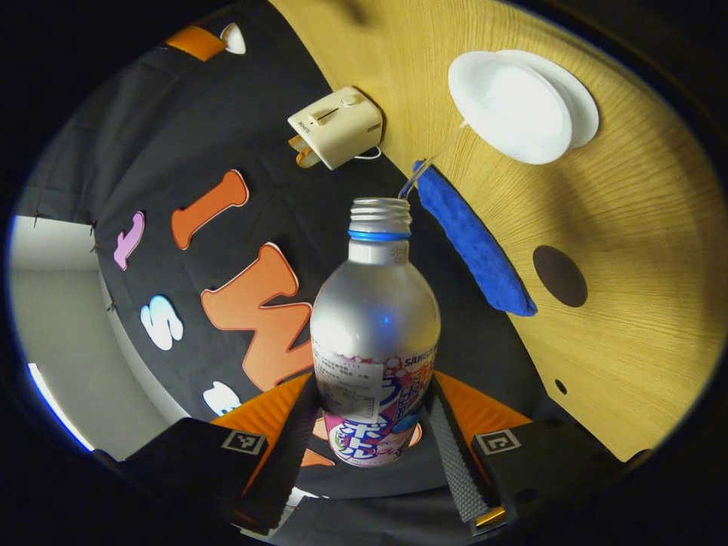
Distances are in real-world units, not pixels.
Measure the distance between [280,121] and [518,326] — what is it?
0.708 m

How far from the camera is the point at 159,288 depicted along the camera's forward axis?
0.470 meters

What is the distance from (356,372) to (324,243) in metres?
0.340

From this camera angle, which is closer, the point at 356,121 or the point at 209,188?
the point at 356,121

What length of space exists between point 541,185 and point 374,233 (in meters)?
0.144

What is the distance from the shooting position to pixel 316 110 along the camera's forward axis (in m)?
0.261

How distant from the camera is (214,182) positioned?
1.452 feet

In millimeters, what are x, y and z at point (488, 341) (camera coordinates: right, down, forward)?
(213, 133, 361)

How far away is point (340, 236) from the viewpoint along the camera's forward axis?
1.328 ft

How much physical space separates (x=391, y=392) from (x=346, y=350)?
30mm

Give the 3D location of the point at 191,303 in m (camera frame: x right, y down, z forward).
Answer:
(-0.392, 0.077, 0.446)

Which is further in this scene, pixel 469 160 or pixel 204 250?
pixel 204 250

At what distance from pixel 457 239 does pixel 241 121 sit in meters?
0.645

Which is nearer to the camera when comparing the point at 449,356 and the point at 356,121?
the point at 356,121

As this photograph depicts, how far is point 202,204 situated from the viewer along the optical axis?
1.452 feet

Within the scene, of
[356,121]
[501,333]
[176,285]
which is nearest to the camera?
[356,121]

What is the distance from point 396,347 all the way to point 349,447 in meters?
0.087

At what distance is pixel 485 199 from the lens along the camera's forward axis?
0.224 meters

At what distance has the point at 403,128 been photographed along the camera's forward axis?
0.266m

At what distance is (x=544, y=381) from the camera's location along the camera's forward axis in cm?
33.0

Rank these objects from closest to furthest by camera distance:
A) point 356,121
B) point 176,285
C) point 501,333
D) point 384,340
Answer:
point 384,340, point 356,121, point 501,333, point 176,285

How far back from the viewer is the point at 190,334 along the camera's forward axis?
1.464 feet

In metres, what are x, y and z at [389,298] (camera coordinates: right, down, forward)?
(0.009, 0.011, 0.088)
